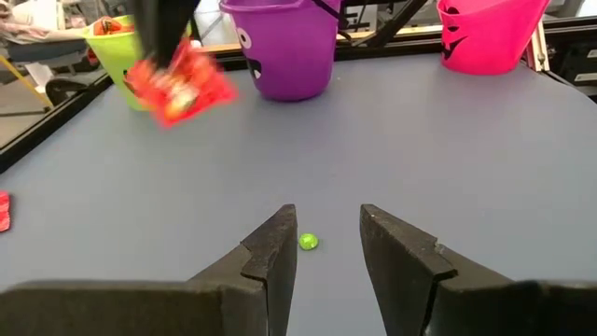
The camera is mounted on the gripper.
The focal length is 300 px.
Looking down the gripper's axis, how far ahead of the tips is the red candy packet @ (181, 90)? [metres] about 0.137 meters
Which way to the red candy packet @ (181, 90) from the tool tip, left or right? left
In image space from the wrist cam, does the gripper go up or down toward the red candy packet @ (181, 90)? up
